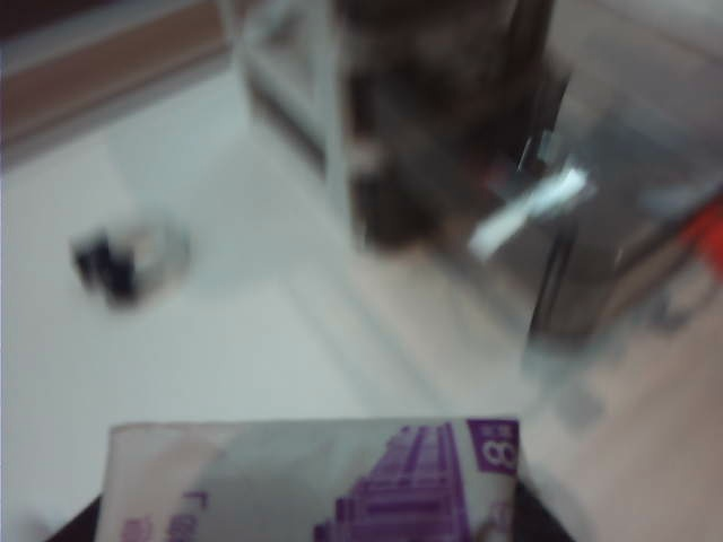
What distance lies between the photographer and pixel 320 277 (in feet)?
0.893

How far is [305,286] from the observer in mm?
269

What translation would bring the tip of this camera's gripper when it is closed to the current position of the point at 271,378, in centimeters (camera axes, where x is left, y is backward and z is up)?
(3.7, -14.3, -1.1)

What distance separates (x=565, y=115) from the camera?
0.341 metres

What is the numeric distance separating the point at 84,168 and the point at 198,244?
0.383ft

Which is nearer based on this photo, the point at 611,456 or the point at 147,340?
the point at 611,456

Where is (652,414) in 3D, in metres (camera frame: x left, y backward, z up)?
(-0.117, -0.214, -0.059)

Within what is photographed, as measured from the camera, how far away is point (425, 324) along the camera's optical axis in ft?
0.818

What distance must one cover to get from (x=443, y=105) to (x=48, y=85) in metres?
0.341

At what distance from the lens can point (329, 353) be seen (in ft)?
0.799

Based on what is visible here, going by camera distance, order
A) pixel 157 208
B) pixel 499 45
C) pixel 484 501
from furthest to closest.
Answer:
pixel 157 208 > pixel 499 45 > pixel 484 501

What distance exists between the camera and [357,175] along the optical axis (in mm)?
261

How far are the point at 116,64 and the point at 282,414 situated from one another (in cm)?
34.7

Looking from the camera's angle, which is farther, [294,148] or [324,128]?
[294,148]

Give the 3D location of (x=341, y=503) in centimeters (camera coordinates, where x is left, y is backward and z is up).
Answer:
(0.4, -7.0, -3.1)

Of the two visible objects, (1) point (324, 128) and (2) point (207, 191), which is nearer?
(1) point (324, 128)

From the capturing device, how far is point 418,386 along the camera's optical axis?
0.230 metres

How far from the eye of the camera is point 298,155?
32.8cm

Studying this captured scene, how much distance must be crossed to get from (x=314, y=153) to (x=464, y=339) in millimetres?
139

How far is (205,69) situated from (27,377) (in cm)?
26.9

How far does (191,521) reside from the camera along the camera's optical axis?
7.0 centimetres

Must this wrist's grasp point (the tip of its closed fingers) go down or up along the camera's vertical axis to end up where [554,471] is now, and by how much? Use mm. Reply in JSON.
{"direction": "down", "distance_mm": 41}

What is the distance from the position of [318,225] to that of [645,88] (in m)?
0.248

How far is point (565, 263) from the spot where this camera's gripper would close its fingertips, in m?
0.108

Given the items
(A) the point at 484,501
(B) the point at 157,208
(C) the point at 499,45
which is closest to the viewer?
(A) the point at 484,501

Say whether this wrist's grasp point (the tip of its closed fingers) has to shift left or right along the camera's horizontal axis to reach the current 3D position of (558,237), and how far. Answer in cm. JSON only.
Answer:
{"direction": "right", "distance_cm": 6.9}

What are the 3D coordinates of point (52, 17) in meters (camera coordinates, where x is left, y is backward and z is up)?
(0.283, -0.455, 0.227)
